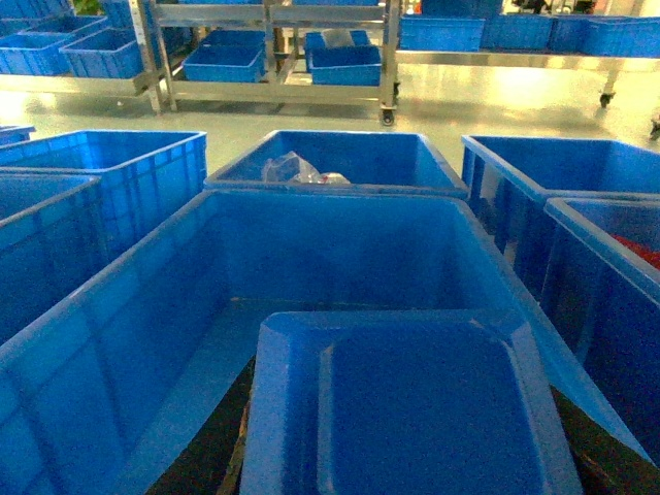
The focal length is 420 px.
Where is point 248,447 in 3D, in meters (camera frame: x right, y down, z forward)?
(-0.014, 0.029, 0.062)

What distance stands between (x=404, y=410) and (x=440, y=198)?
458 millimetres

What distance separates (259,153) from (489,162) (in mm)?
412

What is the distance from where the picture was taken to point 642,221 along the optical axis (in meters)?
0.490

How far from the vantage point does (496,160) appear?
688 mm

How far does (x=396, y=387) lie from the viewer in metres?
0.065

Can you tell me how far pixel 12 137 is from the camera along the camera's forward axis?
97.7cm

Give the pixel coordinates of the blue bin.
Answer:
[339, 257]

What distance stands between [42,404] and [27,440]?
20 mm

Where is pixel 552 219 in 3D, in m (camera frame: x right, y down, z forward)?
(0.256, -0.043, 0.499)

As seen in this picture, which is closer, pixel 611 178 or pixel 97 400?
pixel 97 400

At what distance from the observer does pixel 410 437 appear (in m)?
0.061

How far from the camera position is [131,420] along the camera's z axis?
34.5cm

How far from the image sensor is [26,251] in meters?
0.444

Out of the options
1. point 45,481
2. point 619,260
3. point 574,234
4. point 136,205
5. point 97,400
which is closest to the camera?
point 45,481

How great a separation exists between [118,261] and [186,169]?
0.582m

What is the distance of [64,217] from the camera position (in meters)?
0.503

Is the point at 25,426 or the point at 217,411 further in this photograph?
the point at 25,426
